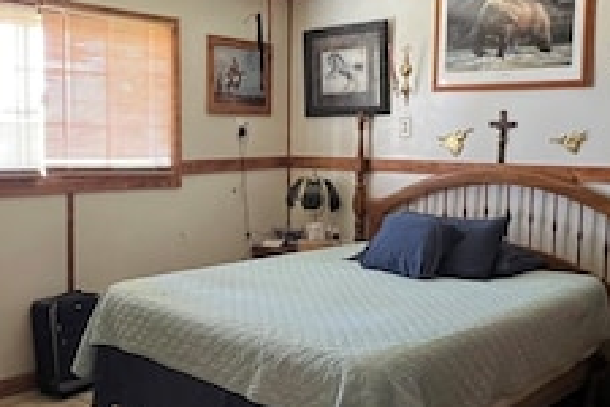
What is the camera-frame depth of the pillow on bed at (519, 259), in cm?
370.3
